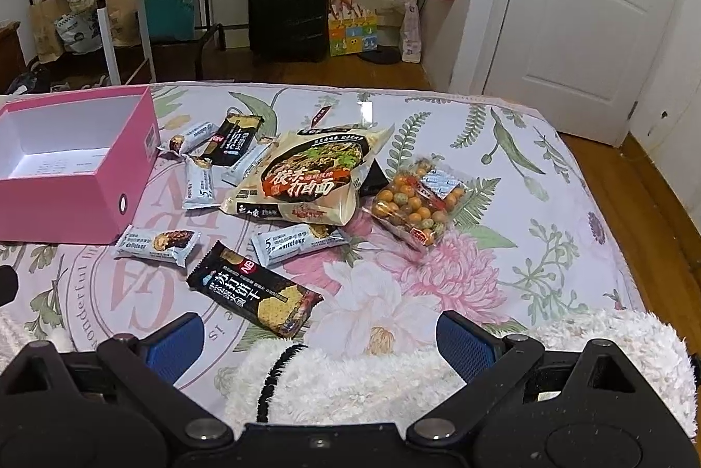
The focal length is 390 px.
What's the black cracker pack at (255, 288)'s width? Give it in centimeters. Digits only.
5.5
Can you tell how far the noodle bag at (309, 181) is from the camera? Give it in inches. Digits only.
16.3
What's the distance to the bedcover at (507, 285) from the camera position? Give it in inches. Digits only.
15.8
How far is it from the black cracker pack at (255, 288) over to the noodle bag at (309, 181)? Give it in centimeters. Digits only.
12.6
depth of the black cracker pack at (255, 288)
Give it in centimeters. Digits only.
37.9
